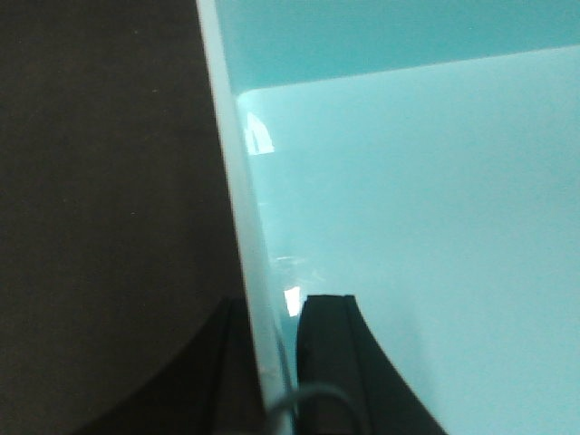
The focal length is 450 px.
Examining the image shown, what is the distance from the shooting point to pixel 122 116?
0.556 metres

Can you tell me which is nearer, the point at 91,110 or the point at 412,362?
the point at 412,362

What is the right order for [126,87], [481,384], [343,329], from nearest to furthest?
[343,329]
[481,384]
[126,87]

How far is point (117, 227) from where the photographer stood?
47.5 cm

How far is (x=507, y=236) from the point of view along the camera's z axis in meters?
0.204

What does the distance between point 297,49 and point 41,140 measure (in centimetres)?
44.6

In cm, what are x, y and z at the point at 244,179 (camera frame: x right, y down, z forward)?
(-1.0, -0.5, 12.8)

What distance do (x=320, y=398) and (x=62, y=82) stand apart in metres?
0.619

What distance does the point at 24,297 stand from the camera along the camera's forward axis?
434 mm

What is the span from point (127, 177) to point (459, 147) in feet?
1.279

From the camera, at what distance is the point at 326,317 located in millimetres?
95

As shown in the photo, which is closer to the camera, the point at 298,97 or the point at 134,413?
the point at 134,413

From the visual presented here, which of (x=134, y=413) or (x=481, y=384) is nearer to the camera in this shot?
(x=134, y=413)

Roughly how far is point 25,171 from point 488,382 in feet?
1.658

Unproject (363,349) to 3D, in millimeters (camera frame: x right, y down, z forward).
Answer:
(16, 29, 87)

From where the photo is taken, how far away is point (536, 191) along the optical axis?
0.689 ft

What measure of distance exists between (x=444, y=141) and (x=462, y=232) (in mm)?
44

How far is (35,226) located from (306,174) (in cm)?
37.7

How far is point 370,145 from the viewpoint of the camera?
0.213 metres

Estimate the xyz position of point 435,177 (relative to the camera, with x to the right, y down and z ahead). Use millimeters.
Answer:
(73, -10, 209)

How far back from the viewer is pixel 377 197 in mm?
208

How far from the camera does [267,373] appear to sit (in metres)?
0.083

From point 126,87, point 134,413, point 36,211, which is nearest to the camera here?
point 134,413
